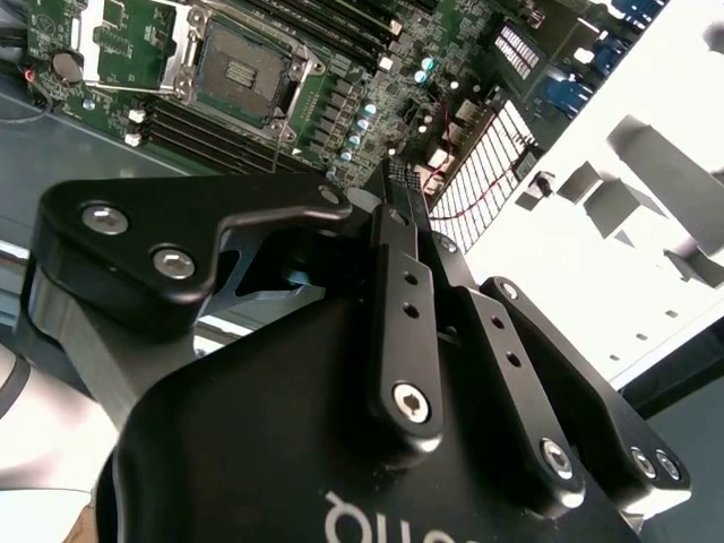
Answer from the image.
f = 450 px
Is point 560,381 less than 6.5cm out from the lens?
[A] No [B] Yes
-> A
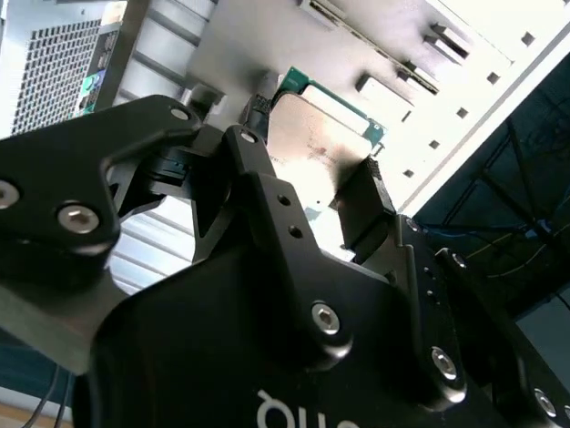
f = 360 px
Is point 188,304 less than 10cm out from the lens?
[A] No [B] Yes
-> B
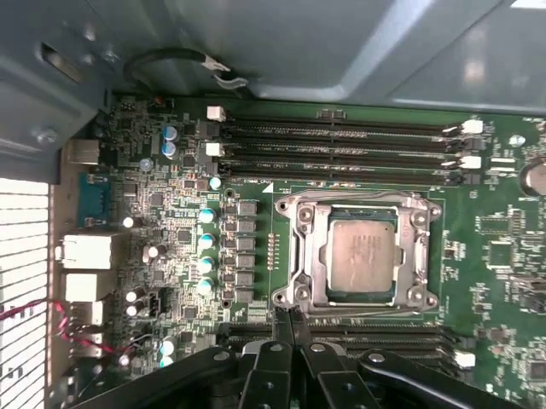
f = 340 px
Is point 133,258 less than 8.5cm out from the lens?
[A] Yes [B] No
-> B
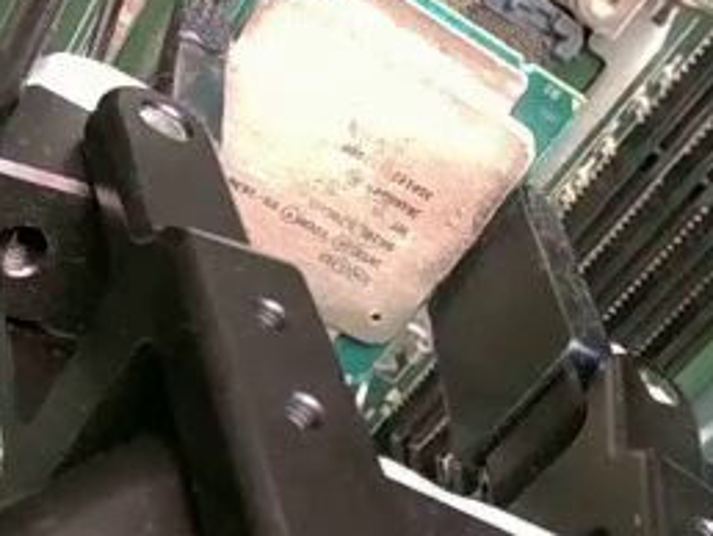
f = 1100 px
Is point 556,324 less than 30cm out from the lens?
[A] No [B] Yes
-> B
